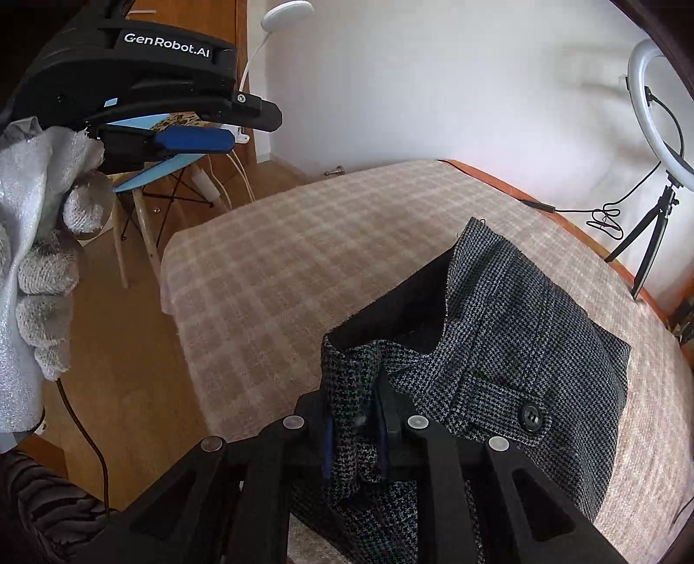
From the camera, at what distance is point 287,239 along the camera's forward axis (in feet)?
0.94

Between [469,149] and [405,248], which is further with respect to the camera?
[469,149]

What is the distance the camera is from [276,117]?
0.395 feet

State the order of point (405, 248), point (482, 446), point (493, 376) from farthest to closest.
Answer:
1. point (405, 248)
2. point (493, 376)
3. point (482, 446)

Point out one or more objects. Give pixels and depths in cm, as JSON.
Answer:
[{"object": "checked bedspread", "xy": [303, 242], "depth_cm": 27.9}, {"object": "dark houndstooth pants", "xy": [521, 329], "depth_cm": 14.2}]

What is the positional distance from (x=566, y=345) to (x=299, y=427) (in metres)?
0.17

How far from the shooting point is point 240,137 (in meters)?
0.56

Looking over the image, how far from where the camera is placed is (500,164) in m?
0.48

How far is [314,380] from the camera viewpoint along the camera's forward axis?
0.568 feet

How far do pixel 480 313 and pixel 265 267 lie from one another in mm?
197

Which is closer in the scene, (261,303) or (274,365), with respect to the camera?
(274,365)

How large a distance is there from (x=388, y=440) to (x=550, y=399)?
119 millimetres

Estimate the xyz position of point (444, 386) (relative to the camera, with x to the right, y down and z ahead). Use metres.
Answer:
(0.048, 0.045, 0.126)

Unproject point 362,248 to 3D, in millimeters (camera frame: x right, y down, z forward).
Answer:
(13, -53, 274)

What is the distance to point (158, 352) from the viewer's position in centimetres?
65.3

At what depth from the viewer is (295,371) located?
177mm

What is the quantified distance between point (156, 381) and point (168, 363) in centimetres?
6.7

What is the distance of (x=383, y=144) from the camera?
733 millimetres
